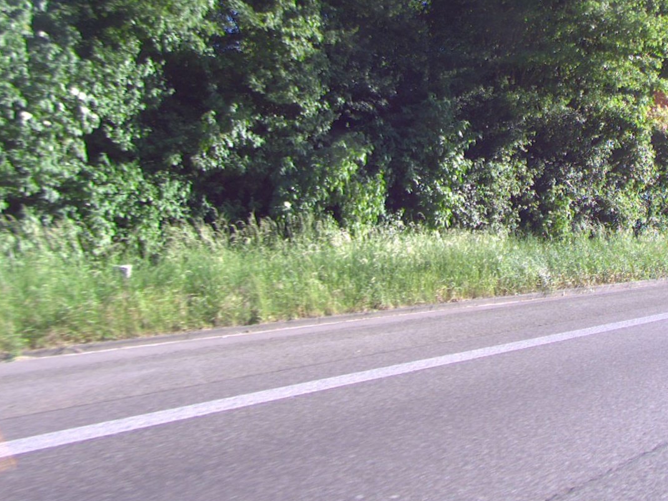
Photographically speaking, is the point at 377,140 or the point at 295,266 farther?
the point at 377,140

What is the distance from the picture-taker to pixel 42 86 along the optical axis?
9.54 m

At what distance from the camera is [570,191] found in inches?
747

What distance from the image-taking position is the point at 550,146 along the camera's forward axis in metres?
19.9

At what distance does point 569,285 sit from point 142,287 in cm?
900

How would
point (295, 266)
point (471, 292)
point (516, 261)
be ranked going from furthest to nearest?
1. point (516, 261)
2. point (471, 292)
3. point (295, 266)

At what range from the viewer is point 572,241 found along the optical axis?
17.4 metres

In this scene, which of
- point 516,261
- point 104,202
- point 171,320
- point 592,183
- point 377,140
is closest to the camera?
point 171,320

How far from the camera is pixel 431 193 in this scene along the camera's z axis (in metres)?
15.0

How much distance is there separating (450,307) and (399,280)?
1.03 m

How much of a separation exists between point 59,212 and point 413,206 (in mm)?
8111

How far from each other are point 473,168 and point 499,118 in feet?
5.11

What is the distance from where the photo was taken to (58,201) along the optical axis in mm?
10316

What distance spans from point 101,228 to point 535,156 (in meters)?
14.5

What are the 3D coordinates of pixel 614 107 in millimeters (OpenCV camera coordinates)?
(8955, -4376, 18760)

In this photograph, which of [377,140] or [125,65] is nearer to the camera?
[125,65]

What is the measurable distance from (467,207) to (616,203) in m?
6.86

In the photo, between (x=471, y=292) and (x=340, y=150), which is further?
(x=340, y=150)

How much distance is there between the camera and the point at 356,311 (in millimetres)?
9731

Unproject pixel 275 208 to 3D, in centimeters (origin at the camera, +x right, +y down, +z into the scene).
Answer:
(-112, -79, 1230)

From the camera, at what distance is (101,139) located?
38.0 ft

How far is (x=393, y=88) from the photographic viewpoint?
14864mm

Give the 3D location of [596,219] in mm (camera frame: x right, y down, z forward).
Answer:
(8714, -975, 19738)
